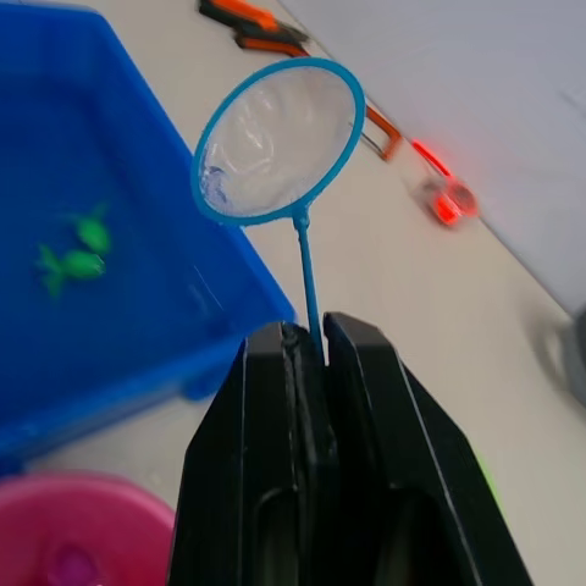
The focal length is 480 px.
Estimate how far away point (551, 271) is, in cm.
62.5
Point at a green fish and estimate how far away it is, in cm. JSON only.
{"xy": [90, 231], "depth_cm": 31.9}
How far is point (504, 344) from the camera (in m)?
0.493
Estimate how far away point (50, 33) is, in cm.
34.6
